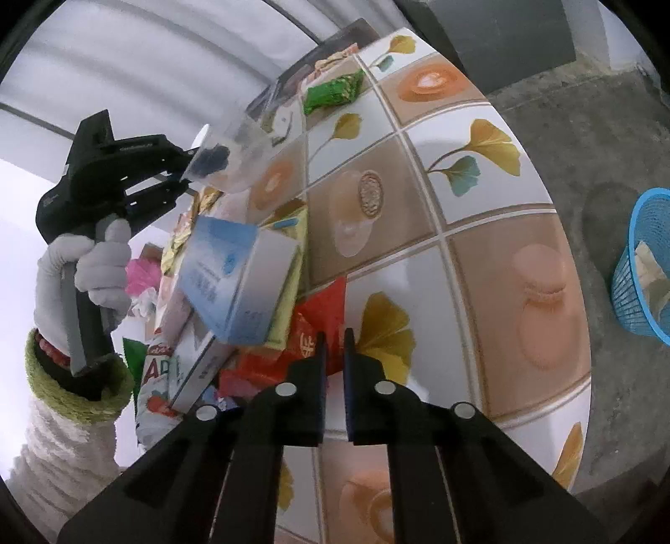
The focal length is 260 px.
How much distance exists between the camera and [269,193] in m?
0.271

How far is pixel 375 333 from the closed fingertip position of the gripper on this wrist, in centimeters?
2.4

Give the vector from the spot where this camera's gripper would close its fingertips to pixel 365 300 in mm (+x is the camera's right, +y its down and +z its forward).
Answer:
(18, -23, 17)

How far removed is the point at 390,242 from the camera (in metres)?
0.146

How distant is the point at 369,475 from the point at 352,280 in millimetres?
115

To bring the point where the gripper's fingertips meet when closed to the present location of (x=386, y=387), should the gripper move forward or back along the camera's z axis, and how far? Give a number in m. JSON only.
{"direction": "back", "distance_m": 0.053}

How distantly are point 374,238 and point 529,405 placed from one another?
0.415ft

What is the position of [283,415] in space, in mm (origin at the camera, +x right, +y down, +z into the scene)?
(-14, 41, 68)

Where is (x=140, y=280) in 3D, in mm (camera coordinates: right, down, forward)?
(-977, 19, 1055)

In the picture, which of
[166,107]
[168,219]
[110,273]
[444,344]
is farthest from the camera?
[168,219]

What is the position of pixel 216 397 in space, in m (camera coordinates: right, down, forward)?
(-0.109, 0.115, 0.208)

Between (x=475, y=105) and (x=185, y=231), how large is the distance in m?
0.498

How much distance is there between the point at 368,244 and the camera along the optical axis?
0.516 feet

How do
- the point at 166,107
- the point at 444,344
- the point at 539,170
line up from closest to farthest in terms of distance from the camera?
the point at 444,344 < the point at 539,170 < the point at 166,107

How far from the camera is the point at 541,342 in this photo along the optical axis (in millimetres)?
84

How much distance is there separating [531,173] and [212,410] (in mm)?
191

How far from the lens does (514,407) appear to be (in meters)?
0.079

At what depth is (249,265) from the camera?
135mm

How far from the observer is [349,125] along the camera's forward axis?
0.213 metres

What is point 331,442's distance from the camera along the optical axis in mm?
129

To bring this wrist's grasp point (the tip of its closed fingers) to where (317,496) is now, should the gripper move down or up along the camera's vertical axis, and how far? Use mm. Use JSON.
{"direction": "down", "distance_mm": 104}

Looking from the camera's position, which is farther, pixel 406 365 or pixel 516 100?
pixel 516 100

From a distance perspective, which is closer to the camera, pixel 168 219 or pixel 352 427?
pixel 352 427

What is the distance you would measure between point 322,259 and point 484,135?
0.142 metres

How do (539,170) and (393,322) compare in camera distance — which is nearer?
(393,322)

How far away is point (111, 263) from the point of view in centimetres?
13.2

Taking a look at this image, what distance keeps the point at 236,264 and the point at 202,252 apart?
0.204ft
